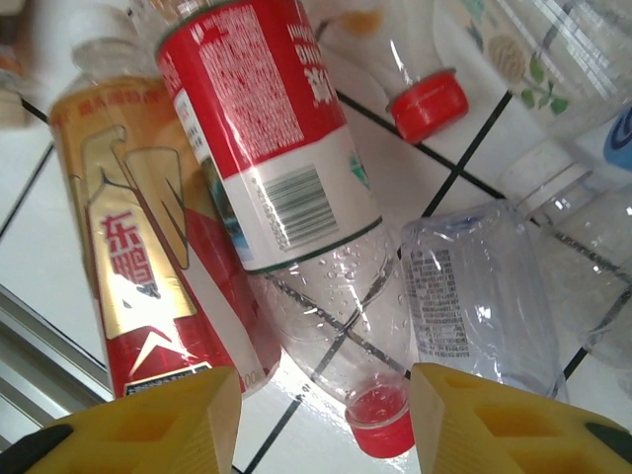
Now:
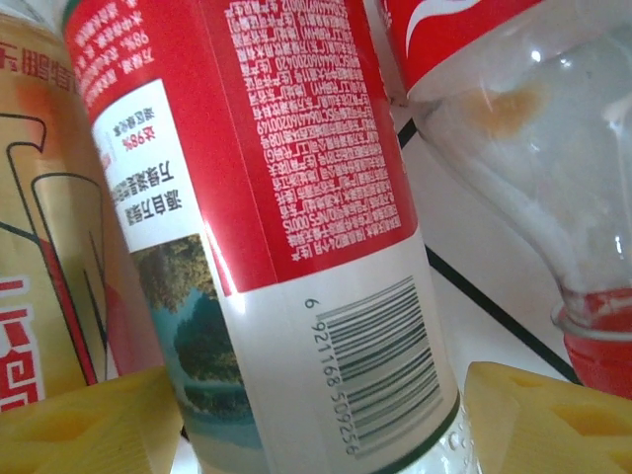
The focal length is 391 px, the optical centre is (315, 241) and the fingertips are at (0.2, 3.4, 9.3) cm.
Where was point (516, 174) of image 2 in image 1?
[373, 53]
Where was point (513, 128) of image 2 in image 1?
[372, 32]
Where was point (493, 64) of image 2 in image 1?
out of view
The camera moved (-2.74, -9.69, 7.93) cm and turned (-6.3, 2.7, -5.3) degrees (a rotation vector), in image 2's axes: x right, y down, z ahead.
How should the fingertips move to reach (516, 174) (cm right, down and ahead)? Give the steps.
In image 1: (373, 53)
Lens distortion: small
Corrected for the turn = (373, 53) rotated by (6.3, -2.7, 5.3) degrees = (377, 4)
Disparity in y = 4 − 174 = -170 px
Pixels from centre = 4 − 241 = -237 px
Depth = (focal length × move down − pixels from centre × move ahead) ÷ disparity = (391 × (-9.69) − (-237) × 7.93) ÷ (-170) = (-3788.79 − (-1879.41)) ÷ (-170) = -1909.38 ÷ (-170) = 11.2 cm
Right of the camera = (x − centre x) × depth ÷ focal length = (516 − 315) × 11.2 ÷ 391 = 5.8 cm
Down from the camera = (y − centre y) × depth ÷ focal length = (174 − 241) × 11.2 ÷ 391 = -1.9 cm
Offset = (right, down, depth) − fingertips = (5.8, -1.9, 11.2) − (0.2, 3.4, 9.3) = (5.6, -5.3, 1.9) cm
Between the fingers? no
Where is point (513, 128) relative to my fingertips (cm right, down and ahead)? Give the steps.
In image 1: (372, 32)
Lens distortion: small
Corrected for the turn = (372, 32) rotated by (6.3, -2.7, 5.3) degrees = (379, -19)
Disparity in y = -19 − 128 = -147 px
Pixels from centre = -19 − 241 = -260 px
Depth = (focal length × move down − pixels from centre × move ahead) ÷ disparity = (391 × (-9.69) − (-260) × 7.93) ÷ (-147) = (-3788.79 − (-2061.8)) ÷ (-147) = -1726.99 ÷ (-147) = 11.7 cm
Right of the camera = (x − centre x) × depth ÷ focal length = (513 − 315) × 11.7 ÷ 391 = 5.9 cm
Down from the camera = (y − centre y) × depth ÷ focal length = (128 − 241) × 11.7 ÷ 391 = -3.4 cm
Offset = (right, down, depth) − fingertips = (5.9, -3.4, 11.7) − (0.2, 3.4, 9.3) = (5.7, -6.8, 2.4) cm
Between the fingers? no
